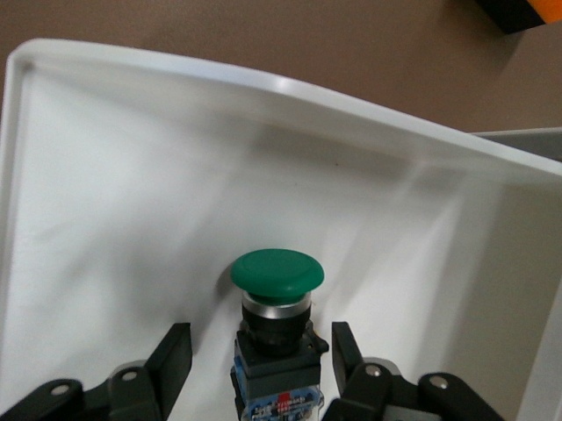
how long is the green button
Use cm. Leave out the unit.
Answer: 3.7
